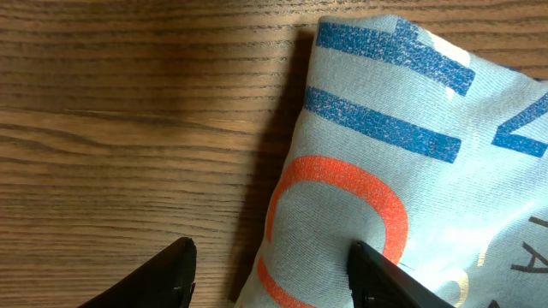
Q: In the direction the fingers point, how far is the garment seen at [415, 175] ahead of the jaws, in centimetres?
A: Approx. 1.6 cm.
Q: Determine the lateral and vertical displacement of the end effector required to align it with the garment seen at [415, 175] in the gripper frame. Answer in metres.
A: 0.052 m right and 0.021 m up.
